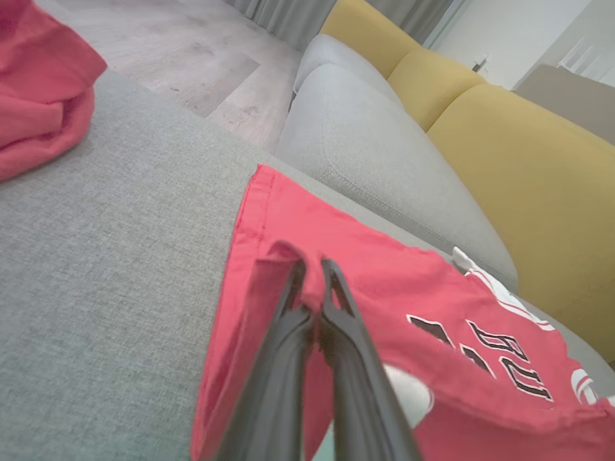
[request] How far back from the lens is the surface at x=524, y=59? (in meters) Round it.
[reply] 1.61
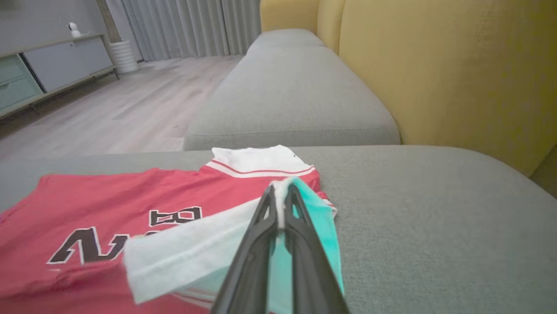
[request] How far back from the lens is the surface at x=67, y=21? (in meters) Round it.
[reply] 2.11
